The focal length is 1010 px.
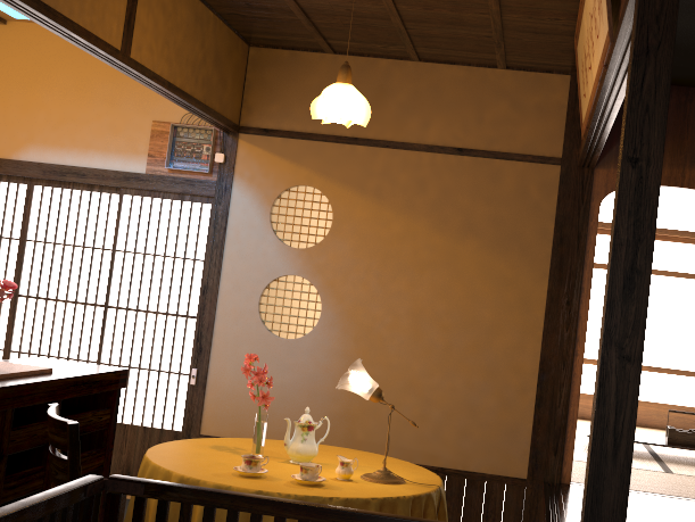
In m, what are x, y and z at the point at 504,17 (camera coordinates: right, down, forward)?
(0.85, -1.31, 5.36)

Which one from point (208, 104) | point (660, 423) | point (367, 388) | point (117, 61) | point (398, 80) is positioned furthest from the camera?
point (660, 423)

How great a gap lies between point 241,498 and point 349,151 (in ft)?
13.9

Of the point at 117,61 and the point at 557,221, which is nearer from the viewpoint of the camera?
the point at 117,61

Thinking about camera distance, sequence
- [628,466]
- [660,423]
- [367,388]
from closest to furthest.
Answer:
[628,466] < [367,388] < [660,423]

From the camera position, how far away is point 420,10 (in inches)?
215

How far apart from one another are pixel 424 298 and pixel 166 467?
2.72 metres

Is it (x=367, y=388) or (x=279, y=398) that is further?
(x=279, y=398)

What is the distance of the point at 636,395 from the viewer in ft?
8.16

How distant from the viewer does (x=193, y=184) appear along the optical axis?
6.81 m

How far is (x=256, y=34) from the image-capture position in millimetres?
6494

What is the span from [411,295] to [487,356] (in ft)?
2.06

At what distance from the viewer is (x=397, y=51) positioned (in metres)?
6.44

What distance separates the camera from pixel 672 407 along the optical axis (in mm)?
10204

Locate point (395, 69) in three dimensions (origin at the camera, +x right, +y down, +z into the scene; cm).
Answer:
(31, -126, 661)

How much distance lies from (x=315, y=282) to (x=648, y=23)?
14.1 ft

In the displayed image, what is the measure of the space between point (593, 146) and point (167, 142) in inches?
114

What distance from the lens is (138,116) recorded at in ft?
22.7

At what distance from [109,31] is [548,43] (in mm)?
2497

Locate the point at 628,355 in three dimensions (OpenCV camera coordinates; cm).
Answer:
(71, 24, 250)

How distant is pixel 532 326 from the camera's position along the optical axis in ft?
20.9

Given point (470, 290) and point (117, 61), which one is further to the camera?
point (470, 290)

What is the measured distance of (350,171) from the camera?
261 inches
